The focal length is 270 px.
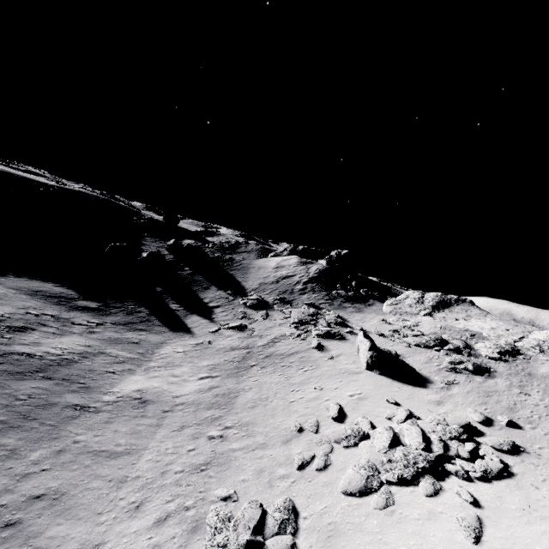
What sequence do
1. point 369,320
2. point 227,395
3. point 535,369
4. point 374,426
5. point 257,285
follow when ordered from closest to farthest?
point 374,426
point 227,395
point 535,369
point 369,320
point 257,285

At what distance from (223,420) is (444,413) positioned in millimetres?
11429

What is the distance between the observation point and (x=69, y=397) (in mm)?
13805

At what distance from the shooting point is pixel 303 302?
31.4 meters

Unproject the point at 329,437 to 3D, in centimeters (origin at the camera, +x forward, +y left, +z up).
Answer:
(1309, -264, -779)

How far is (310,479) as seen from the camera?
11.1m

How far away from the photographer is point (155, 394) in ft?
52.2

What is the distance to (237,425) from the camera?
46.3 ft

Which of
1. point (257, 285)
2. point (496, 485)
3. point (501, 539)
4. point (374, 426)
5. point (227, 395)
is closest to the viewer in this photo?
point (501, 539)

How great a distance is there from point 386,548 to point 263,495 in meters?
4.31

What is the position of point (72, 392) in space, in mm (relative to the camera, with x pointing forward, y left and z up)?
(14219, 10464, -6110)

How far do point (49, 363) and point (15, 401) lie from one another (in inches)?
137

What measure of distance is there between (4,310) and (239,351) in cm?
1689

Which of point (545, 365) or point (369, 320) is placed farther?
point (369, 320)

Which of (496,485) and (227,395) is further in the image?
(227,395)

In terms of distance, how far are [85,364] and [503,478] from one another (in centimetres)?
2118

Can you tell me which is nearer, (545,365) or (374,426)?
(374,426)

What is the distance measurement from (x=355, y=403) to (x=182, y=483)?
31.3 feet

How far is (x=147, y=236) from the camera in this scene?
46781mm

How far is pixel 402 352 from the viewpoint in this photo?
2070 cm

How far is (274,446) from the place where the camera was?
42.0 ft

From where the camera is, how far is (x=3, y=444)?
1031 centimetres

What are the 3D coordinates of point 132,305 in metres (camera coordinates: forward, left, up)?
(27.23, 14.09, -3.11)
